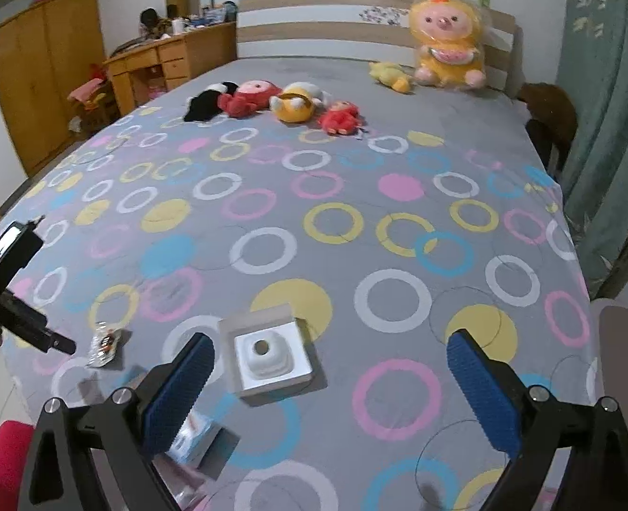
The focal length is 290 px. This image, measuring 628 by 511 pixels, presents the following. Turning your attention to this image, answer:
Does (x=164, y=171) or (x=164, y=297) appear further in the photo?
(x=164, y=171)

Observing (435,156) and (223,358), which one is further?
(435,156)

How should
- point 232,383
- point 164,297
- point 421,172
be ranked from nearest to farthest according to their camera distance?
1. point 232,383
2. point 164,297
3. point 421,172

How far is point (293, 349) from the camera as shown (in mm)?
325

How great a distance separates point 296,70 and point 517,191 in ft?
4.146

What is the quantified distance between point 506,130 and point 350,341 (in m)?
0.947

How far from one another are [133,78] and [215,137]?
1.906 meters

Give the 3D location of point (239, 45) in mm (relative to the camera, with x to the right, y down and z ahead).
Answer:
(-569, -1502, 1649)

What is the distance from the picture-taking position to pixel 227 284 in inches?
16.75

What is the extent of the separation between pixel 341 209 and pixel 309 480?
43.6 cm

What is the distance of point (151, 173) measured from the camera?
2.230 ft

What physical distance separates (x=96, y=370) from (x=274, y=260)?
0.340 meters

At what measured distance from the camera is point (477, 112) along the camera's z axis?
0.911m

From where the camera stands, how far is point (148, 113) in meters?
1.078

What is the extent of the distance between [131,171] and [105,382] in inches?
24.38

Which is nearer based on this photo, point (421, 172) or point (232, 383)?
point (232, 383)

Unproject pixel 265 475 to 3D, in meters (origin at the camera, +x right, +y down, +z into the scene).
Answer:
(-0.057, 0.236, 0.245)

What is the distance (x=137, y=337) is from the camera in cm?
36.4

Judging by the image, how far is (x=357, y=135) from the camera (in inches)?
29.36

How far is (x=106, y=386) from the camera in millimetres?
305

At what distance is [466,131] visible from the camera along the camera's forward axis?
77.4 cm

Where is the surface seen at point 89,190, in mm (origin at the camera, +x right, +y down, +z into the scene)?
(-679, -189, 664)

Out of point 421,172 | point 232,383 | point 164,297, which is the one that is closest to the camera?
point 232,383
